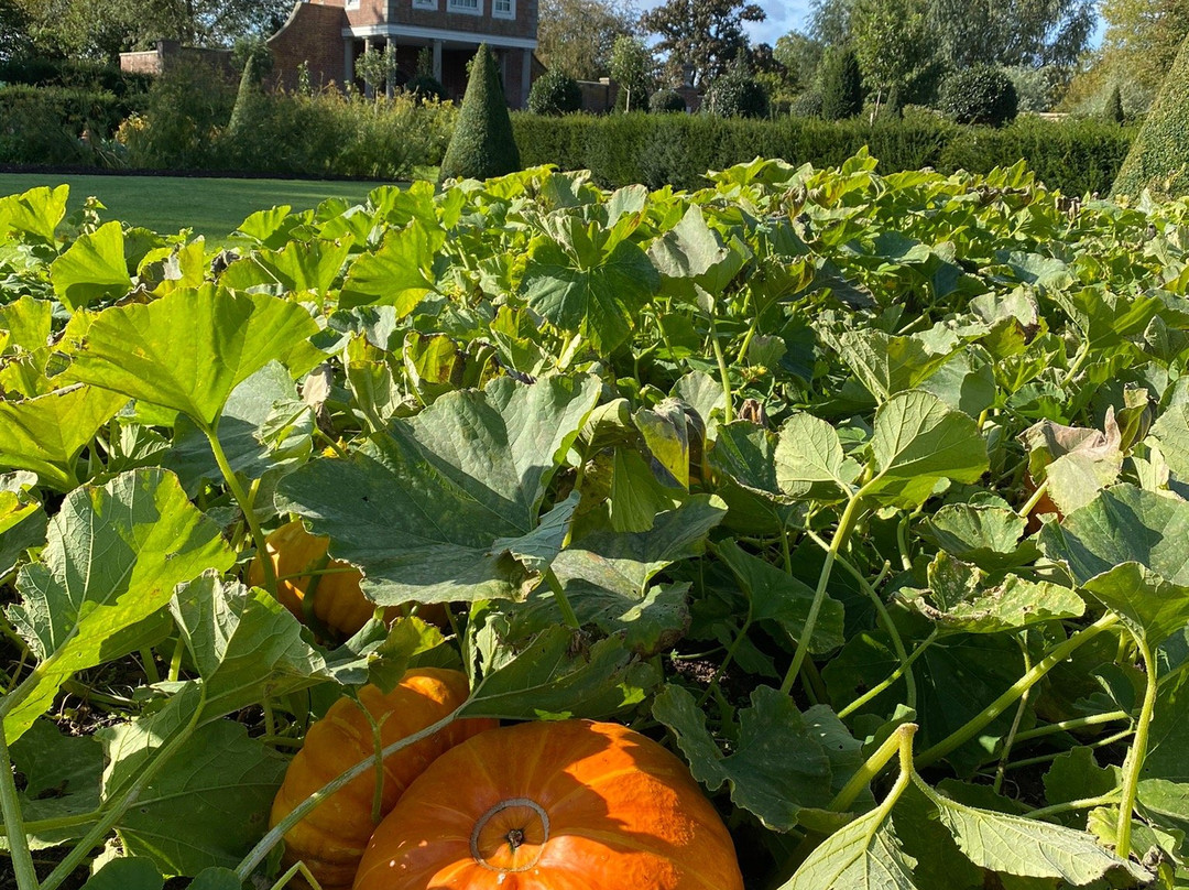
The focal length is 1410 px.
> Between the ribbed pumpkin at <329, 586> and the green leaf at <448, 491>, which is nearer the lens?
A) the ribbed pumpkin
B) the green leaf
B
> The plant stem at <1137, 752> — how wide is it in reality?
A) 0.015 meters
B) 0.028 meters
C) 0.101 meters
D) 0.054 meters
A
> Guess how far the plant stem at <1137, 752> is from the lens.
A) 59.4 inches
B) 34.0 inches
A
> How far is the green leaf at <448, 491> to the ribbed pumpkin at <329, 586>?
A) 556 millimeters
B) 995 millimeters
A
